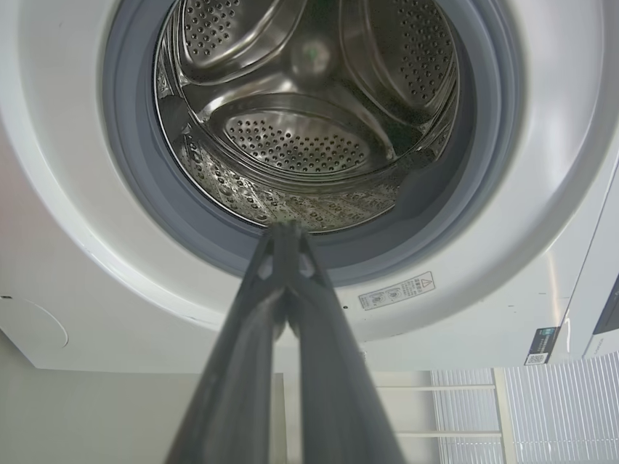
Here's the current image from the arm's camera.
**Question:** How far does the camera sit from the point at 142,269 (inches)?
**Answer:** About 15.8 in from the camera.

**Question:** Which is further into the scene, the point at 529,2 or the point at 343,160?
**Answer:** The point at 343,160 is further away.

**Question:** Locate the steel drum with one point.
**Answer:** 295,134

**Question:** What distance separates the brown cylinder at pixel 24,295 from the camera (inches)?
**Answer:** The camera can't see the brown cylinder from here.

